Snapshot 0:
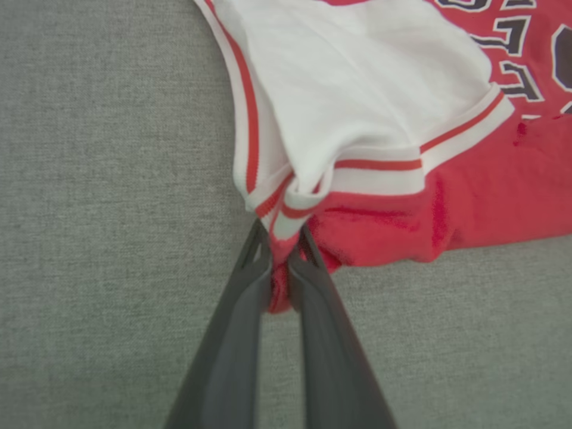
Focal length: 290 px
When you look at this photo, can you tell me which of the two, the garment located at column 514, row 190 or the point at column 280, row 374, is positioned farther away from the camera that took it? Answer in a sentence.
The garment located at column 514, row 190 is more distant.
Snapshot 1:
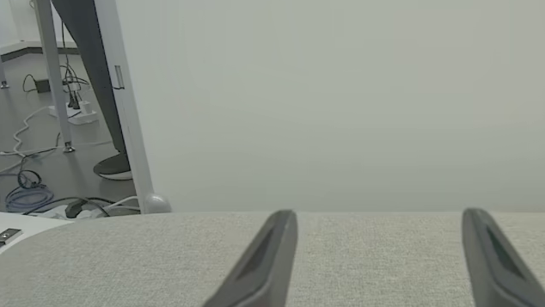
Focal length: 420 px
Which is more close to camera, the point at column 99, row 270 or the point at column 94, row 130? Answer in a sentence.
The point at column 99, row 270 is nearer.
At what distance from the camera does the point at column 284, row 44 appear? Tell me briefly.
24.2 inches.
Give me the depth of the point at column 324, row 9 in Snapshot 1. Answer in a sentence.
I'd say 23.0 inches.
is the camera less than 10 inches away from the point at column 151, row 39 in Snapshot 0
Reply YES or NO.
YES.
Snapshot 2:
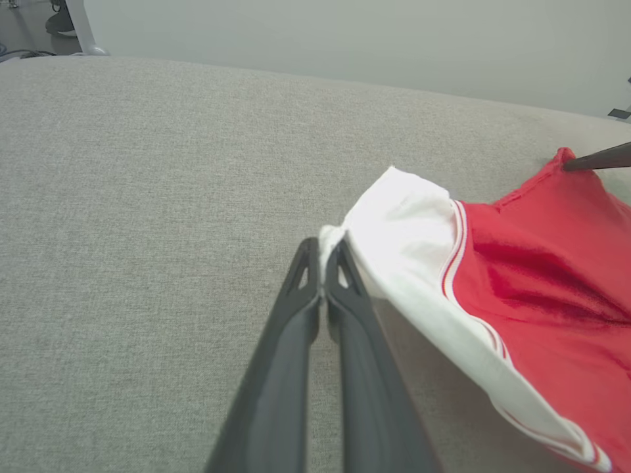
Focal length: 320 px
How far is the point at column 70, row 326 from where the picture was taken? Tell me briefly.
Roughly 7.4 inches from the viewpoint.
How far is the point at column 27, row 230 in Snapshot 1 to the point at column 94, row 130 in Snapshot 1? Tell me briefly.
Somewhere around 41.3 inches.
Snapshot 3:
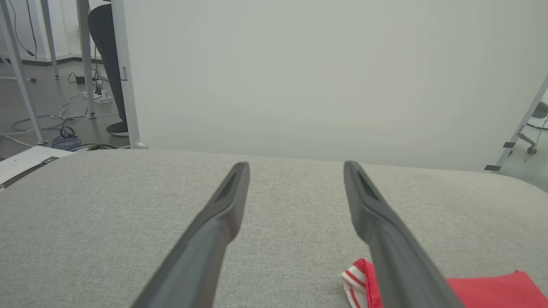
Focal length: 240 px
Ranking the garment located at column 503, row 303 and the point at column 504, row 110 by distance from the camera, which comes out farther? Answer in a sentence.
The point at column 504, row 110 is further.
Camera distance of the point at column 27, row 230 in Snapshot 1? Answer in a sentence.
The point at column 27, row 230 in Snapshot 1 sits about 33.0 inches away.
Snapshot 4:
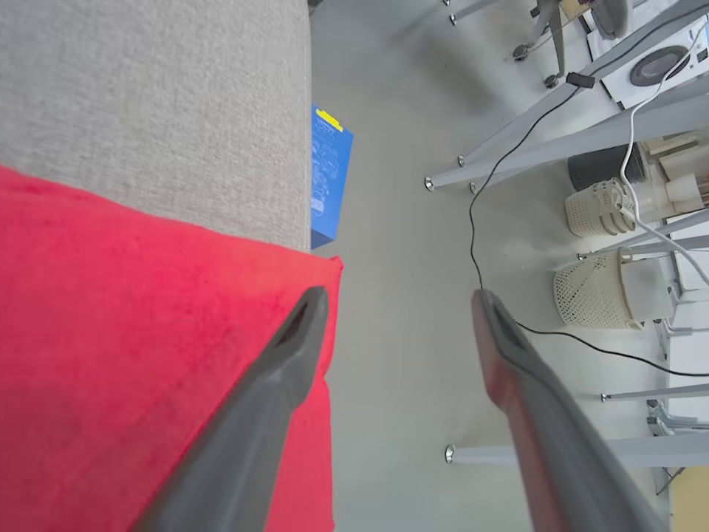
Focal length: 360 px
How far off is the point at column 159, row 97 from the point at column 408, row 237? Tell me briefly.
Straight line: 30.9 inches.
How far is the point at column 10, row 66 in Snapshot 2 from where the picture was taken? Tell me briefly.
Roughly 13.5 inches.
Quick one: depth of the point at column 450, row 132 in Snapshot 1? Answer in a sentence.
It's about 24.4 inches away.
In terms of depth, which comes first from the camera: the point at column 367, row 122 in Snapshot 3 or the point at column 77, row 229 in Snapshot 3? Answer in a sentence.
It looks like the point at column 77, row 229 in Snapshot 3 is nearer.
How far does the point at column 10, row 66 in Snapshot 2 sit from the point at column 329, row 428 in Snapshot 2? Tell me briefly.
19.8 inches
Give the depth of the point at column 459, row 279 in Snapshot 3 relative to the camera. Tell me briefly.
Around 9.9 inches.
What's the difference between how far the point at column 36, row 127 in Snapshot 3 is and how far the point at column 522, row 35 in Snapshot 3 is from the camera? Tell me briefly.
Estimated 21.0 inches.
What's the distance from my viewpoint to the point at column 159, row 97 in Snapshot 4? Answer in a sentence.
It's roughly 6.9 inches from the lens.
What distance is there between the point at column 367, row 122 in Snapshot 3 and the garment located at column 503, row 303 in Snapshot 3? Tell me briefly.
Around 21.2 inches, point to point.
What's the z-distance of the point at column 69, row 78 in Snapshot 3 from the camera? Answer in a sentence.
It's about 83.7 inches away.
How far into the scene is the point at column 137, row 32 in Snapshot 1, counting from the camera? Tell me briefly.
25.6 inches, roughly.
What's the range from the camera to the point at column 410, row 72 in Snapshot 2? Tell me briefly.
About 25.3 inches from the camera.
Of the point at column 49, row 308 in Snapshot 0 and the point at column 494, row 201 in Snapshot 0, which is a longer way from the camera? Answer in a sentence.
The point at column 494, row 201 in Snapshot 0 is the more distant one.
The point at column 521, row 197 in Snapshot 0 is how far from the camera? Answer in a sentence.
I'd say 6.1 inches.
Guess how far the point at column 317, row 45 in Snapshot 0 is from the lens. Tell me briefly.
Somewhere near 5.1 inches.
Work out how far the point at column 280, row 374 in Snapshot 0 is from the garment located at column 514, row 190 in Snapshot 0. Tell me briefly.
Best guess: 5.8 inches.
